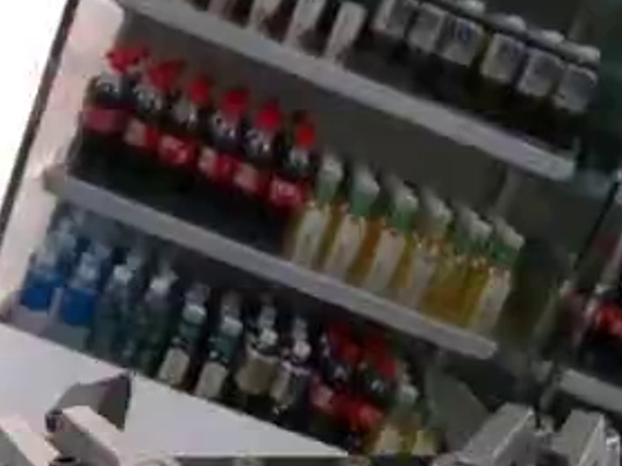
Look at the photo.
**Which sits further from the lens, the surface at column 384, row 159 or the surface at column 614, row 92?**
surface at column 384, row 159

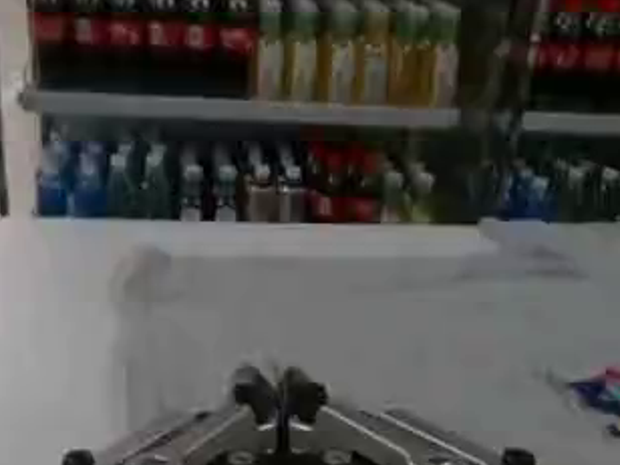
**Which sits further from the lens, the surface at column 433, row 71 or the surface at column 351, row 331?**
surface at column 433, row 71

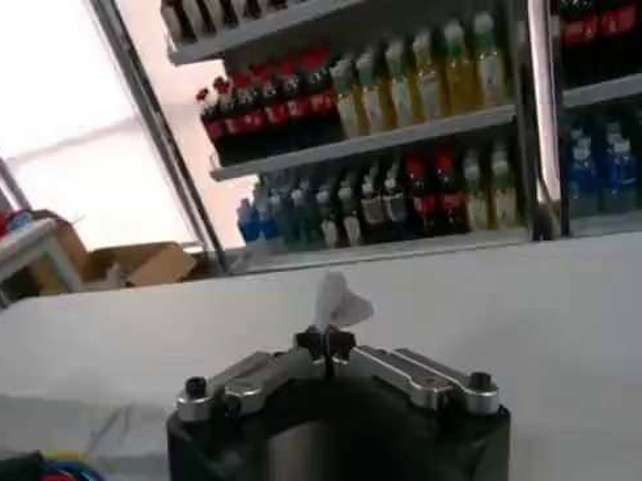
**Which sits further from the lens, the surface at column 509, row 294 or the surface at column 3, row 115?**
surface at column 3, row 115

